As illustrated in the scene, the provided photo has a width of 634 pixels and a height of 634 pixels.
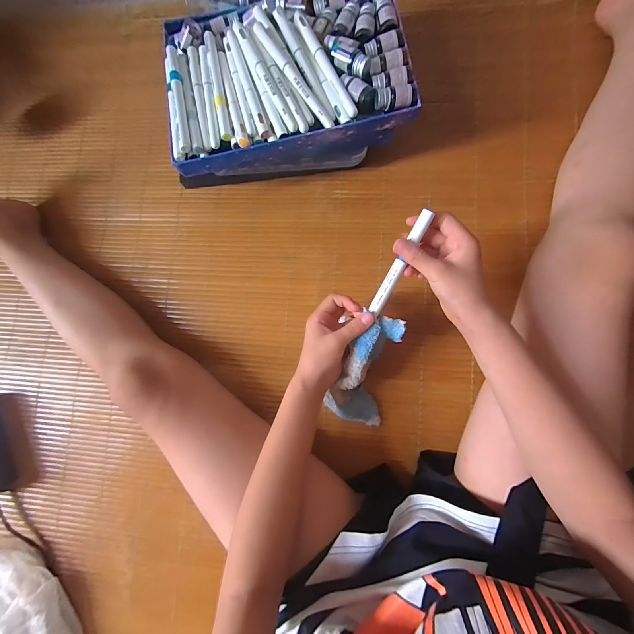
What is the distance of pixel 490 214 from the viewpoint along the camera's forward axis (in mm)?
383

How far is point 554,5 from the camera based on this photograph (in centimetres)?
39.9

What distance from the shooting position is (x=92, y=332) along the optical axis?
36.7 centimetres

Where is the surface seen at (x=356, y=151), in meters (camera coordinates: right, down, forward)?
(0.049, -0.207, 0.373)

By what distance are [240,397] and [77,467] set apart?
27.5cm

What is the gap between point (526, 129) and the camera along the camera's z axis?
0.398 metres

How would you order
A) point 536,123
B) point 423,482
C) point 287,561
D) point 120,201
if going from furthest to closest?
point 120,201, point 536,123, point 423,482, point 287,561

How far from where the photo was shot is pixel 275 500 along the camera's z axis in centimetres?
26.7

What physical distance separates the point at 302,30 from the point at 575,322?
0.410 metres

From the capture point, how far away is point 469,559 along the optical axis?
240 millimetres

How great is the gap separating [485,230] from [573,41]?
0.284m

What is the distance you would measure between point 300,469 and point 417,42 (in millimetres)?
566

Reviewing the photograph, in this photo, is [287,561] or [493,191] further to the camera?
[493,191]

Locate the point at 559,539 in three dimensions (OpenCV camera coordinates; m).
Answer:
(0.201, 0.184, 0.246)

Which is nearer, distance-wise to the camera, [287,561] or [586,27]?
[287,561]

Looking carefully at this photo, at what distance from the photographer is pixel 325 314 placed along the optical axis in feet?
1.068

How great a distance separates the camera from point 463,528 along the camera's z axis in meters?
0.268

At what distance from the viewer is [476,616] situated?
0.570 ft

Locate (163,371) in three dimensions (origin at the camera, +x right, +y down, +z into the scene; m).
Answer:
(-0.174, 0.061, 0.336)

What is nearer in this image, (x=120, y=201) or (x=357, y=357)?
(x=357, y=357)

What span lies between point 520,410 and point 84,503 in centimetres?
56.2

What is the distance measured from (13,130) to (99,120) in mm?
138

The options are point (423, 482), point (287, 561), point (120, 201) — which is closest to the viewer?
point (287, 561)
